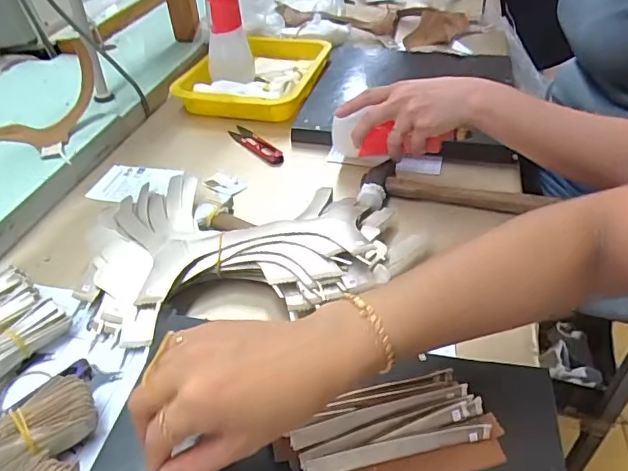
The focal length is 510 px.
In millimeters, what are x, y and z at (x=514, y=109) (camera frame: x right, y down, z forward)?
(214, -135, 547)

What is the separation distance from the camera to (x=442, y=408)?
343mm

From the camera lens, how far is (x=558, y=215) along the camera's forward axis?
33.7 centimetres

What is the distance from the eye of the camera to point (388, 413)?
343 millimetres

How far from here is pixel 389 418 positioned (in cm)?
34.2

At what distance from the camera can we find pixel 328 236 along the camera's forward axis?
0.470 meters

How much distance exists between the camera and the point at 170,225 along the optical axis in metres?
0.519

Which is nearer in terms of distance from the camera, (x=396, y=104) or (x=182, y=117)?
(x=396, y=104)

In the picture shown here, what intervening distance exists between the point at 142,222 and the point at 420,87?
1.080ft

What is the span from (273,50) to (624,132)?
567mm

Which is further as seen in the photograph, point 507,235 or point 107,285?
point 107,285

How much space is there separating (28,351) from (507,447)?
373 mm

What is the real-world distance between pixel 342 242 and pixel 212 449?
0.737 feet

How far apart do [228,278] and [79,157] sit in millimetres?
291

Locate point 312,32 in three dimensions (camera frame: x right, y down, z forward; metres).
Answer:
(-0.002, -0.356, 0.900)

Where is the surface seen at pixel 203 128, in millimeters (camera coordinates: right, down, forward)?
(-157, -152, 729)

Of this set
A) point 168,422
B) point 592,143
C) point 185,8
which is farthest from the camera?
point 185,8

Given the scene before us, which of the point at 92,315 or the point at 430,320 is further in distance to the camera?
the point at 92,315

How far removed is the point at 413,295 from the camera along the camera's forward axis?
317 millimetres

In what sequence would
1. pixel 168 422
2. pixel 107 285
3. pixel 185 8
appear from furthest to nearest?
pixel 185 8 > pixel 107 285 > pixel 168 422

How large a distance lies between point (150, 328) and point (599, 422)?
2.796 feet

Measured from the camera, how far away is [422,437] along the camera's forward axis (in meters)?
0.332

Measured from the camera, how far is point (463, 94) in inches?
21.48
